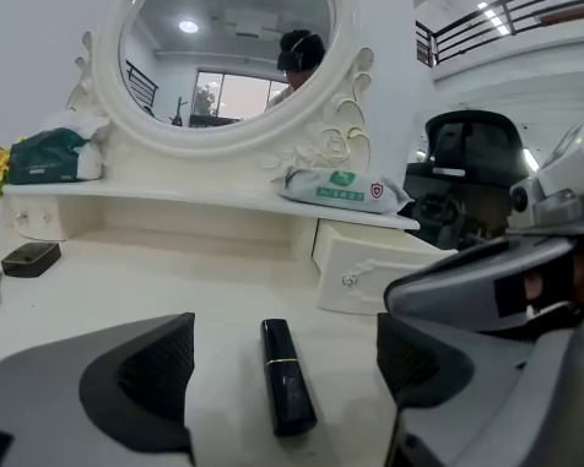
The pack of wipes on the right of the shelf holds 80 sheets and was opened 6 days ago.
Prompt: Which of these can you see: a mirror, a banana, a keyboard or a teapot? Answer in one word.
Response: Mirror

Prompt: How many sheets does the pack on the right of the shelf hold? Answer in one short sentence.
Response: The pack holds 80 sheets.

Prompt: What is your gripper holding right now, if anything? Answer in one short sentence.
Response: My gripper isn't holding anything.

Prompt: Guess how far the surface at <295, 282> is from the lens. Tell me briefly.
Response: Looks like 22.4 cm.

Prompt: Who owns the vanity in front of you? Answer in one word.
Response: Unknown

Prompt: ok so the surface at <280, 135> and the black lipstick at <286, 374>, which one is further away from the camera in this shot
Tell me briefly.
Response: The surface at <280, 135> is the farther one.

